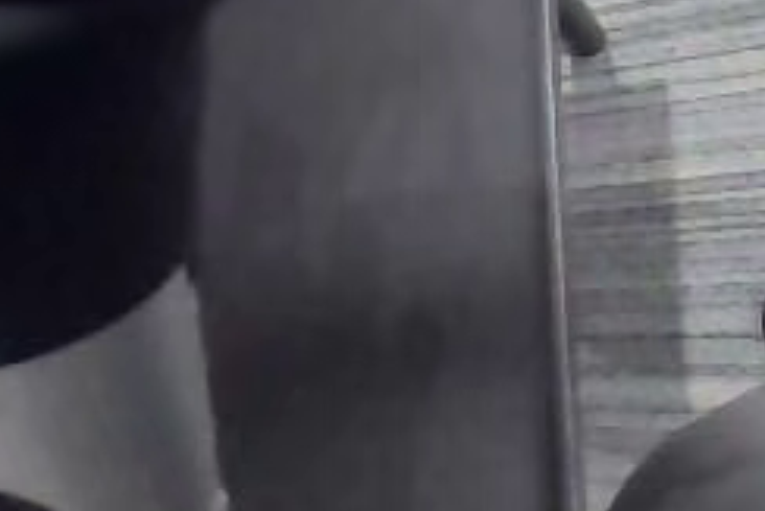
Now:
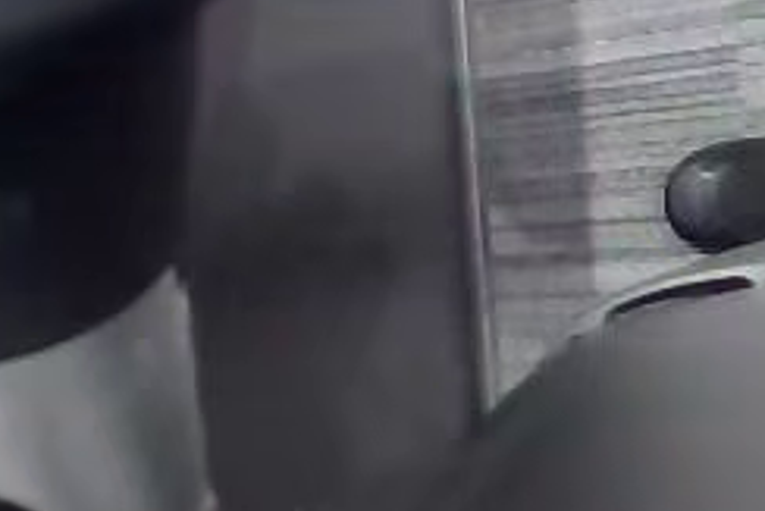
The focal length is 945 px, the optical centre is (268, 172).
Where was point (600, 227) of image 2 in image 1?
[694, 341]
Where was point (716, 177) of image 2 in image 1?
out of view
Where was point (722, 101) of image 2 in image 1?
out of view
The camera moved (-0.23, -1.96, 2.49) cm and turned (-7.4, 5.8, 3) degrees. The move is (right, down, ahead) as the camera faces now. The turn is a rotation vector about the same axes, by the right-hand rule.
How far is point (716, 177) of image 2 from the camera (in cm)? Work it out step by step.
Same point in image 1: out of view, so can't triangulate
Depth by eye ≈ 53.8 cm
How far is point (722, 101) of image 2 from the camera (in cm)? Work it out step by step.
Same point in image 1: out of view, so can't triangulate
Depth by eye ≈ 57.0 cm
